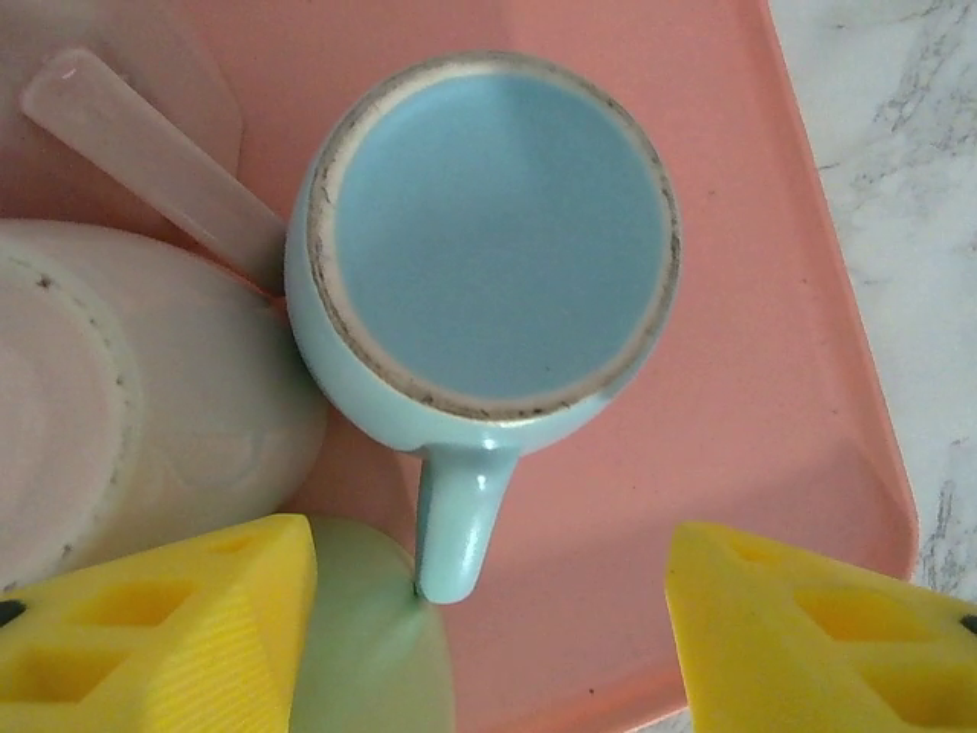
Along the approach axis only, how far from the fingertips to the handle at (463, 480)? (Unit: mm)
10 mm.
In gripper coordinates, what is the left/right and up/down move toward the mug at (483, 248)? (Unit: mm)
2 mm left, then 43 mm up.
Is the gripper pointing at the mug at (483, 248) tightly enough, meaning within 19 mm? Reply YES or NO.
NO.
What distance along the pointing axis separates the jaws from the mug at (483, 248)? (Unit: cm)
1.9 cm.
